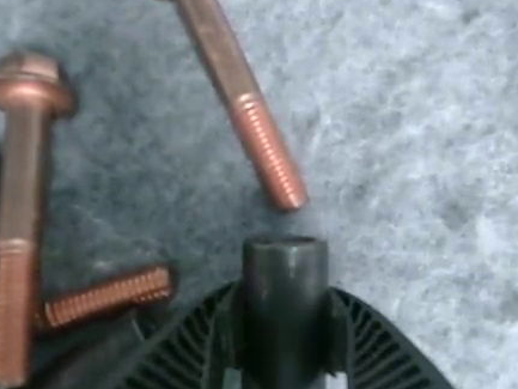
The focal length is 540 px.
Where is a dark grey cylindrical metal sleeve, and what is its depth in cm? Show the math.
Pixel: (282, 291)
Edges: (242, 326), (327, 324)
Size in pixels = √((327 - 242)² + (326 - 324)²) = 85 px
True size ≈ 1.8 cm
Depth = focal length · true size / size in pixels = 540 · 1.8 / 85 = 11.4 cm
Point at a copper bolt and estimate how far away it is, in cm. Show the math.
Pixel: (28, 87)
Edges: (28, 53), (28, 372)
Size in pixels = 372 - 53 = 319 px
True size ≈ 7.2 cm
Depth = focal length · true size / size in pixels = 540 · 7.2 / 319 = 12.2 cm
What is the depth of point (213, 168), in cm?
13.5
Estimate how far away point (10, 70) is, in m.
0.126
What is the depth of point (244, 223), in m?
0.133
